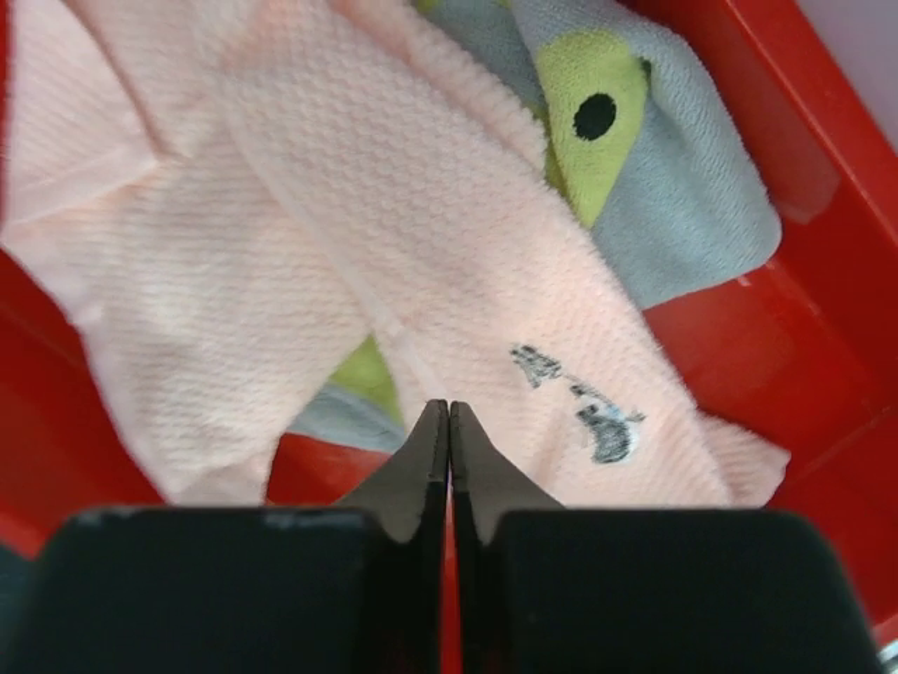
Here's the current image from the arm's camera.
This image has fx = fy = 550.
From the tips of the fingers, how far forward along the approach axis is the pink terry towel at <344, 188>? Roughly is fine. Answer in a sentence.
The gripper's remaining advance to be level with the pink terry towel at <344, 188> is 81 millimeters.

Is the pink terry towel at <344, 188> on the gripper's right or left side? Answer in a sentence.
The lateral correction needed for the pink terry towel at <344, 188> is to the left.

